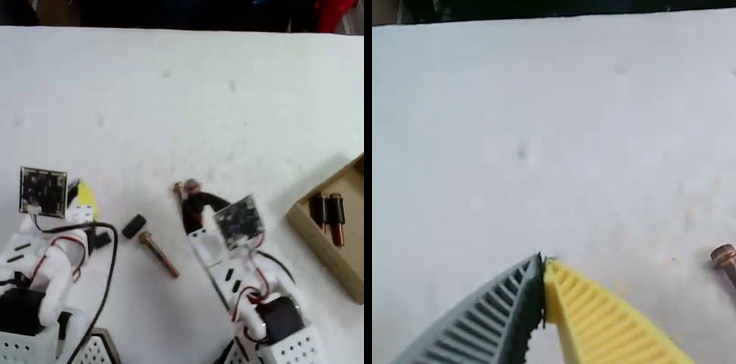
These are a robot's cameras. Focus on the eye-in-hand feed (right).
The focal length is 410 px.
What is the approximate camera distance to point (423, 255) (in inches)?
10.74

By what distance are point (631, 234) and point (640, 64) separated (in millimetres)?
176

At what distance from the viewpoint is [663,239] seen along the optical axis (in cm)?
25.9

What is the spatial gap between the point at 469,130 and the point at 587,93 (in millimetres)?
104

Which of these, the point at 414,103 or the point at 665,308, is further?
the point at 414,103

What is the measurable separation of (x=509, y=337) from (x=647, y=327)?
3.2 cm

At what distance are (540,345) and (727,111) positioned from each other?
0.744 ft

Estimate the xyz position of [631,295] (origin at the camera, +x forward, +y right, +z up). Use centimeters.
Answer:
(24.1, 4.6, -6.7)

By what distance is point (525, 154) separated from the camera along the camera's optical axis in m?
0.316

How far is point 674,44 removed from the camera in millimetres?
378

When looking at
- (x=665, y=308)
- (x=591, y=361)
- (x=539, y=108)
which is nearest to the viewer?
(x=591, y=361)

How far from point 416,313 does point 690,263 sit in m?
0.169

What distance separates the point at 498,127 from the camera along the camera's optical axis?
0.338 meters

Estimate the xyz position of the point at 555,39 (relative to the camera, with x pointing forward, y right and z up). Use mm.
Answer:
(404, 1, 141)

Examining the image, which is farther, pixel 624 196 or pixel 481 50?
pixel 481 50

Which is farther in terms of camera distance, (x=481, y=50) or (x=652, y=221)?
(x=481, y=50)

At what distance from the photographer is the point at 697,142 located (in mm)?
304

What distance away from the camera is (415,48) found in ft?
1.384

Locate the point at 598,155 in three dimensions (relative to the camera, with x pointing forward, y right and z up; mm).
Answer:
(307, 34, 20)

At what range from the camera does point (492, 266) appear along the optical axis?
262mm

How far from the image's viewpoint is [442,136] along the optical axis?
1.110 feet

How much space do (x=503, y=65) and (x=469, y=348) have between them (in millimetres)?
334

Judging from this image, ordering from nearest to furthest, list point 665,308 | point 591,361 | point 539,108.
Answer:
1. point 591,361
2. point 665,308
3. point 539,108
